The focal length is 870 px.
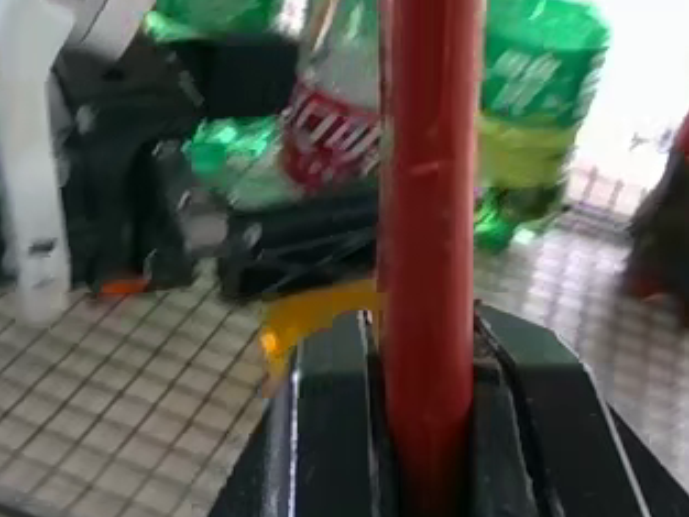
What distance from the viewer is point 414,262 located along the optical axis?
69 mm

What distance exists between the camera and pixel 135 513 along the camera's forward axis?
239 mm

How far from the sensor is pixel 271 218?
22.8 cm

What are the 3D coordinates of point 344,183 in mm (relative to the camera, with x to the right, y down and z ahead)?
(0, -21, 247)

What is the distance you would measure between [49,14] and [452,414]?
0.136 meters

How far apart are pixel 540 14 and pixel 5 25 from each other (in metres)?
0.206

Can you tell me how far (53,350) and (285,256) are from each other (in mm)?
102

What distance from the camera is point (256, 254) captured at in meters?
0.228

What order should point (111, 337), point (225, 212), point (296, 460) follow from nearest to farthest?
point (296, 460), point (225, 212), point (111, 337)

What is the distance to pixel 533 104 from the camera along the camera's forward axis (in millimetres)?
330

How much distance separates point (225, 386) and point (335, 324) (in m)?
0.208

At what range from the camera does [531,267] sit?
0.375 m

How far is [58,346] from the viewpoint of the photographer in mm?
289

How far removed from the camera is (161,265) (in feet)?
0.708

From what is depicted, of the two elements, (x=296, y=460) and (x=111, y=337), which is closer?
(x=296, y=460)

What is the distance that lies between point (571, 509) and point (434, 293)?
0.019 metres

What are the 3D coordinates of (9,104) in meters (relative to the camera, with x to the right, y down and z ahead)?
(-0.068, -0.031, 0.176)

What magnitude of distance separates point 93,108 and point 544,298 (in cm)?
22.2

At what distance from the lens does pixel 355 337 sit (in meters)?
0.083

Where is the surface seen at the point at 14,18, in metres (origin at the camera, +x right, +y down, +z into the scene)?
(-0.066, -0.048, 0.171)

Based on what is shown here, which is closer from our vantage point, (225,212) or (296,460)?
(296,460)

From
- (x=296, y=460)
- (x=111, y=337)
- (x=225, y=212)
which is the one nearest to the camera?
(x=296, y=460)
